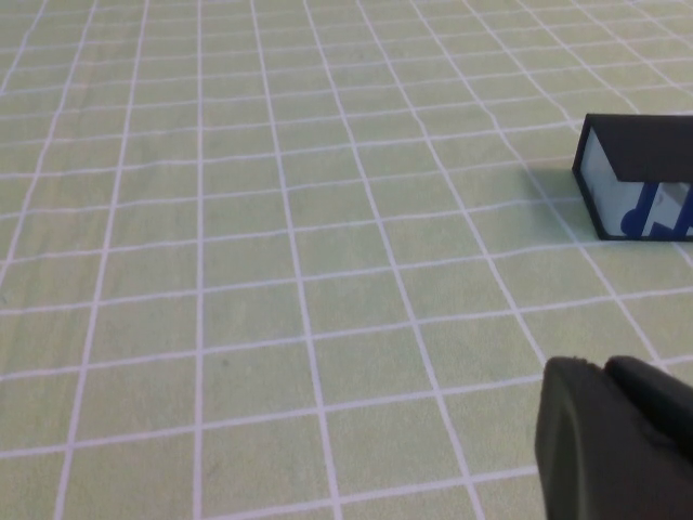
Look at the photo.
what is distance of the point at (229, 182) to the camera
0.391 metres.
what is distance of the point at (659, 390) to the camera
0.096 metres.
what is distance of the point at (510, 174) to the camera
0.390 metres.
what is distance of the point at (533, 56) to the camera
0.514 metres.
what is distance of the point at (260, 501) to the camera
0.235 metres.
